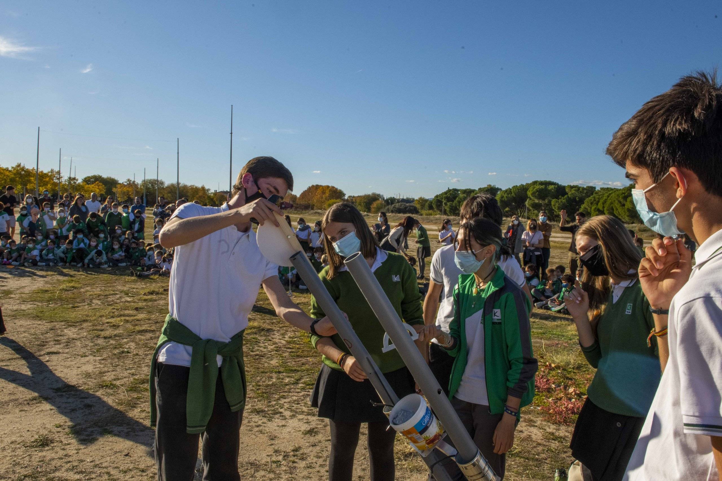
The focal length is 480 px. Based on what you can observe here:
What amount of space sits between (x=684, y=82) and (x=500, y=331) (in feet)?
5.65

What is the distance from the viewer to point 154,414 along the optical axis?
2457mm

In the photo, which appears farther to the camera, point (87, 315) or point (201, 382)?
point (87, 315)

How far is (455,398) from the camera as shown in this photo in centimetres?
286

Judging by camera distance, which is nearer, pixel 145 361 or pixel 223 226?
pixel 223 226

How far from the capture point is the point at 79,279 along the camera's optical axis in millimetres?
12492

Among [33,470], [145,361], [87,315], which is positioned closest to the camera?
[33,470]

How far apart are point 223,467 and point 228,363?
0.52 metres

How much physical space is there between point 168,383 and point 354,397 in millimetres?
1028

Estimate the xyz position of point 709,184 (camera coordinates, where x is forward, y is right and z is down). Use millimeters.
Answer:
(1129, 820, -131)

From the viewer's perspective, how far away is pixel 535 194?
2398 inches

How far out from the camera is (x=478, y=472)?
61.4 inches

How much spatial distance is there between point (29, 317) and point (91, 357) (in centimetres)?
276

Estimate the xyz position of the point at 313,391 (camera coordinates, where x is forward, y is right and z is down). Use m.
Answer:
(3.09, -0.30, 0.97)

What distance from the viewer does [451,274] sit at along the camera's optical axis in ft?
12.6

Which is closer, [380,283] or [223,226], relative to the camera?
[223,226]

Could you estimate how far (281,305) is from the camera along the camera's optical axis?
2736mm

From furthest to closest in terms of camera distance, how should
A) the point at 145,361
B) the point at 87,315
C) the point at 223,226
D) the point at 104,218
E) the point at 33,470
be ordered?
the point at 104,218 → the point at 87,315 → the point at 145,361 → the point at 33,470 → the point at 223,226

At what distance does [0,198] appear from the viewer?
15.3 m

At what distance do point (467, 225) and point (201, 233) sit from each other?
5.80ft

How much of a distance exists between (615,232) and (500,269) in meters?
0.69

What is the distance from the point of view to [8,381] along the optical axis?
17.9 feet

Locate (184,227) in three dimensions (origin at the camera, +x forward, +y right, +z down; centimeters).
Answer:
(220, -81, -6)
